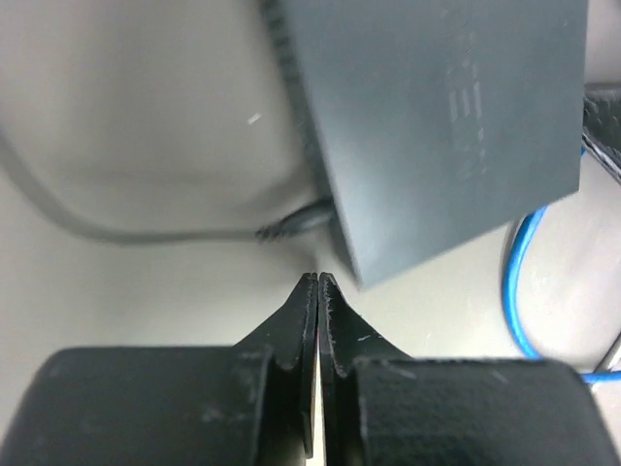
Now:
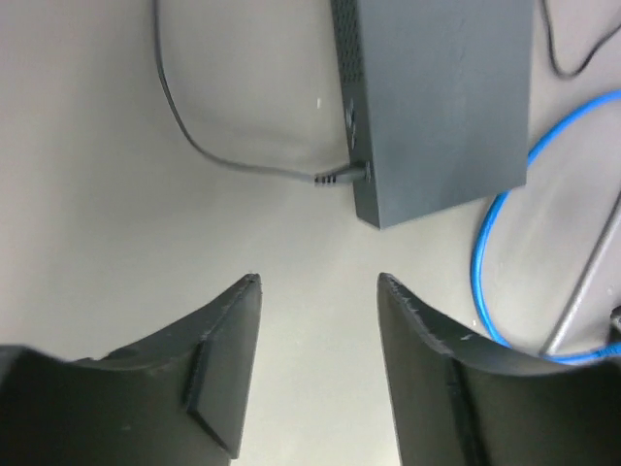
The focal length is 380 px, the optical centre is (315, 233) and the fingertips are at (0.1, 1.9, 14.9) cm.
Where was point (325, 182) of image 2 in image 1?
[273, 236]
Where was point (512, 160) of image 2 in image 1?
[557, 166]
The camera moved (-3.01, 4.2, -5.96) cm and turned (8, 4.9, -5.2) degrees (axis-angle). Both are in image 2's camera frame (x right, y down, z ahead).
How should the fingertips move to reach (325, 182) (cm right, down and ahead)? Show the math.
In image 1: (273, 236)
Lens distortion: small
Corrected for the turn = (273, 236) rotated by (-8, -4.9, 5.2) degrees = (237, 284)
Disparity in y = 284 - 182 = 102 px
Pixels from centre = 284 - 233 = 51 px
Depth = (focal length * move down - pixels from centre * move ahead) / disparity = (380 * 4.2 - 51 * (-5.96)) / 102 = (1596 - (-303.96)) / 102 = 1899.96 / 102 = 18.6 cm
Right of the camera = (x - centre x) * depth / focal length = (325 - 315) * 18.6 / 380 = 0.5 cm
Down from the camera = (y - centre y) * depth / focal length = (182 - 233) * 18.6 / 380 = -2.5 cm
Offset = (right, down, depth) - fingertips = (0.5, -2.5, 18.6) - (0.1, 1.9, 14.9) = (0.4, -4.4, 3.7) cm
Is that point where the fingertips would close? no
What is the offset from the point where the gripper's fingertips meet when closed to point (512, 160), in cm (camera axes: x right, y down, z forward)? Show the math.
In image 1: (557, 166)
Lens distortion: small
Corrected for the turn = (557, 166) rotated by (-8, -4.9, 5.2) degrees = (514, 241)
Disparity in y = 241 - 160 = 81 px
Pixels from centre = 241 - 233 = 8 px
Depth = (focal length * move down - pixels from centre * move ahead) / disparity = (380 * 4.2 - 8 * (-5.96)) / 81 = (1596 - (-47.68)) / 81 = 1643.68 / 81 = 20.3 cm
Right of the camera = (x - centre x) * depth / focal length = (512 - 315) * 20.3 / 380 = 10.5 cm
Down from the camera = (y - centre y) * depth / focal length = (160 - 233) * 20.3 / 380 = -3.9 cm
Offset = (right, down, depth) - fingertips = (10.5, -3.9, 20.3) - (0.1, 1.9, 14.9) = (10.4, -5.8, 5.4) cm
Is that point where the fingertips would close? no
